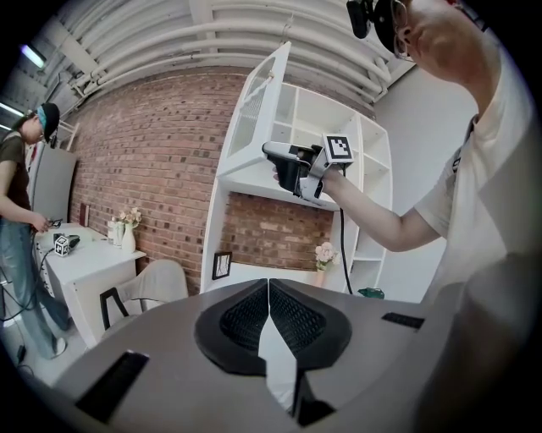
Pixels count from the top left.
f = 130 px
**What depth would a depth sensor at the camera report for pixel (166, 292)?**
581 millimeters

**How much more remote from the camera is pixel (224, 260) than pixel (312, 173)?**
436 millimeters

**Camera distance of pixel (206, 190)?**
780 millimeters

**pixel (180, 248) vs pixel (264, 145), which is further away**
pixel (180, 248)

